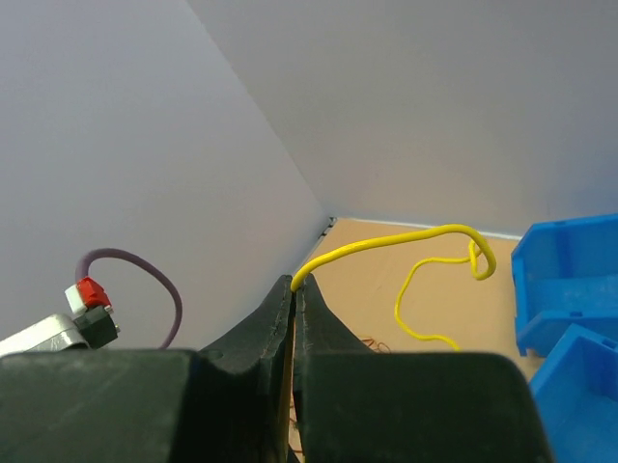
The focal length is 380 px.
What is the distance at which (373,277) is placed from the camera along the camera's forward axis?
2.441 ft

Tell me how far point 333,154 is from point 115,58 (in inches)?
16.48

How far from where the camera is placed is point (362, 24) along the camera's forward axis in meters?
0.520

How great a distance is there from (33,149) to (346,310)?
22.47 inches

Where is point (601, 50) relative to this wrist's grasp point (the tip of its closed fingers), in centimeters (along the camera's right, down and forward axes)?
(30.5, -20.9, 24.1)

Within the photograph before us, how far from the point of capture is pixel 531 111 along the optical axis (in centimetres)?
47.7

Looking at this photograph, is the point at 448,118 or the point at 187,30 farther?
the point at 187,30

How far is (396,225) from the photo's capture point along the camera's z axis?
81.9 centimetres

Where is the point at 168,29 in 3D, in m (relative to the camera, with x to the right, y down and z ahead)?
(-0.252, -0.363, 0.669)

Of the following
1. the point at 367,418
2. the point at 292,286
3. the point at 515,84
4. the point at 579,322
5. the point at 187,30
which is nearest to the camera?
the point at 367,418

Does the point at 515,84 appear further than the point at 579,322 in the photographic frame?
Yes

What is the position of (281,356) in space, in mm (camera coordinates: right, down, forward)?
(-6, 24, 74)

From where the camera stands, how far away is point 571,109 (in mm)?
448

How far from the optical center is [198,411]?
3.4 centimetres

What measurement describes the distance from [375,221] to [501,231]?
0.277m

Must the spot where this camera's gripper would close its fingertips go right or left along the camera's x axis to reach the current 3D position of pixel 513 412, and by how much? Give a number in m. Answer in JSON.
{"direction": "right", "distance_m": 0.022}

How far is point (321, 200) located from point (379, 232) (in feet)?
0.597

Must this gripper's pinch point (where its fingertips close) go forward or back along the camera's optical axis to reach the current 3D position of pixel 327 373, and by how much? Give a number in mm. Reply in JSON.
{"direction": "back", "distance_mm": 117}

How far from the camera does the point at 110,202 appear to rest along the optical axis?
63.7 centimetres

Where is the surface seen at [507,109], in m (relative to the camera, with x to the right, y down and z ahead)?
(0.256, -0.163, 0.493)

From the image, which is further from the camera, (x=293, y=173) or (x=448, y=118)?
(x=293, y=173)

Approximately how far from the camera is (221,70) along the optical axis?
2.446 ft

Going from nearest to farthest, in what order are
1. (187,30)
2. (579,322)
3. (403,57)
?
1. (579,322)
2. (403,57)
3. (187,30)

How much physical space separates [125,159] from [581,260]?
0.720 meters

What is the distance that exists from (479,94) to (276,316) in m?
0.507

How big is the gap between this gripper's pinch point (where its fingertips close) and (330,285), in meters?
0.645

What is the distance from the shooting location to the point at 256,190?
32.64 inches
